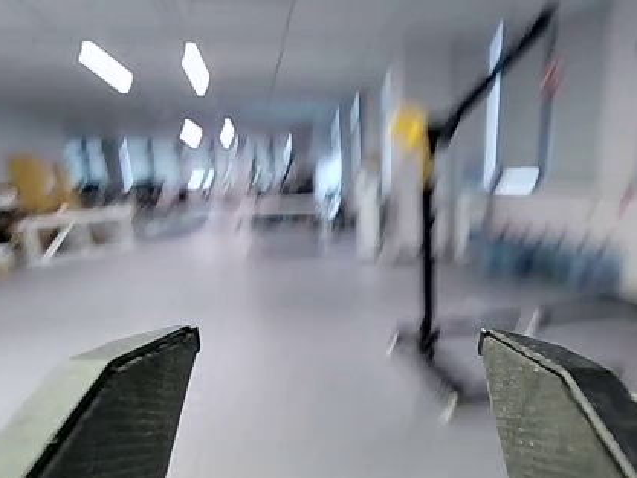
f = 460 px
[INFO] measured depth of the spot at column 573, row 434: 0.060m
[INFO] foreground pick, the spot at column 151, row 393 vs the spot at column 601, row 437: the spot at column 601, row 437
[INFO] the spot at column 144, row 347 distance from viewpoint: 0.080m
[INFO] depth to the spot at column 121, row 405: 0.069m
